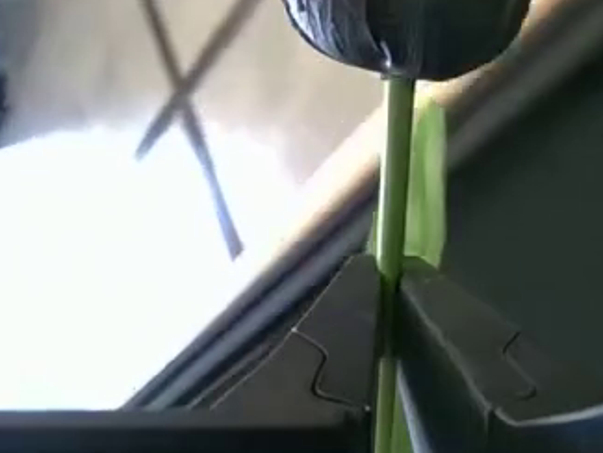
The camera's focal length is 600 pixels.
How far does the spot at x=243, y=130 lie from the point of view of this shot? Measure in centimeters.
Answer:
168.1 centimeters
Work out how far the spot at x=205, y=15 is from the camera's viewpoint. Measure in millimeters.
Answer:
1795 millimeters
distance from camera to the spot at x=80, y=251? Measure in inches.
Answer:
99.1 inches
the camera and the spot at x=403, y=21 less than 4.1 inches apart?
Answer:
Yep
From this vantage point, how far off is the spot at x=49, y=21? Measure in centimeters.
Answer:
268.2 centimeters
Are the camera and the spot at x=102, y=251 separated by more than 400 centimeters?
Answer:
Nope
